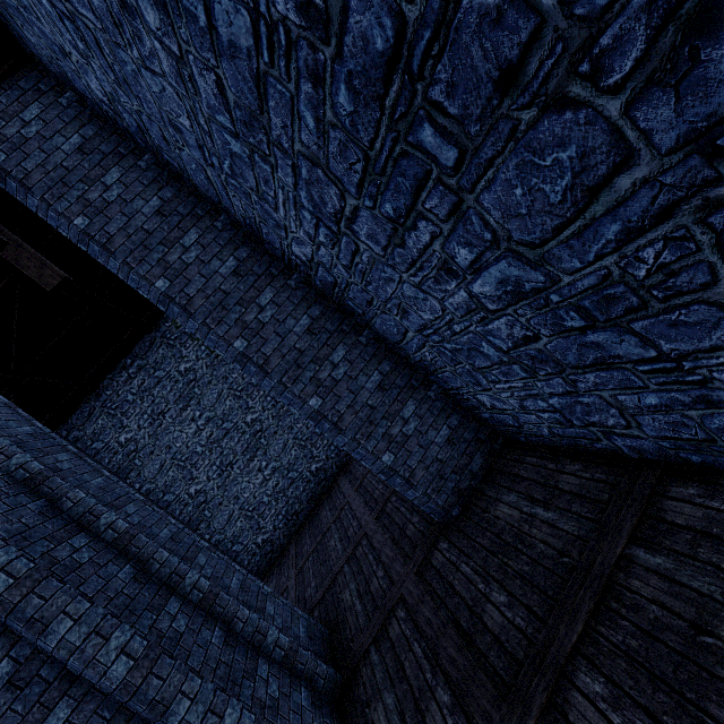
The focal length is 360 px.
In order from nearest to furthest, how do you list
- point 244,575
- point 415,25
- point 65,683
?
point 415,25 < point 65,683 < point 244,575

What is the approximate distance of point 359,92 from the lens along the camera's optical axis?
2252 millimetres

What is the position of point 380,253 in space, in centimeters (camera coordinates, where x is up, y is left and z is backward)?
(112, -19, -375)

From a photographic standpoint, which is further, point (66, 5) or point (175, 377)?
point (175, 377)

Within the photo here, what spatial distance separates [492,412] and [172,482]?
45.2 feet

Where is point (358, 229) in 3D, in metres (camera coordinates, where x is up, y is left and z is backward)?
(1.33, 0.04, -3.62)

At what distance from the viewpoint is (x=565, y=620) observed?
339cm

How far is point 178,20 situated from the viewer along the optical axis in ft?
9.04

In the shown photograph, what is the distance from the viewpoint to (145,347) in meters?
15.0

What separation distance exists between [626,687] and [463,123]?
406cm

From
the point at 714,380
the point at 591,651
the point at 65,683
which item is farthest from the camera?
the point at 65,683

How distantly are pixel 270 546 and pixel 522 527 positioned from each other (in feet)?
42.7

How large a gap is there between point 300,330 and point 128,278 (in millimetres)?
2779

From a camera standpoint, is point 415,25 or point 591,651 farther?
point 591,651

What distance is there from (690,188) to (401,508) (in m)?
7.63

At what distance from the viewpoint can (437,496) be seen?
6004 mm

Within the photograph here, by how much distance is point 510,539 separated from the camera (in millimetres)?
4688

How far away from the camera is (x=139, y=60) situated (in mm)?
3607

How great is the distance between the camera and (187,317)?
5.68 m

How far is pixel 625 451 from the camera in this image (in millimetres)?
3943

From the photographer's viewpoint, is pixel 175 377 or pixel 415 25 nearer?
pixel 415 25

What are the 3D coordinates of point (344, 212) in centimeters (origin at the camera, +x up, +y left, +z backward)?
(146, 17, -352)

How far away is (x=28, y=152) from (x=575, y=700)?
936cm
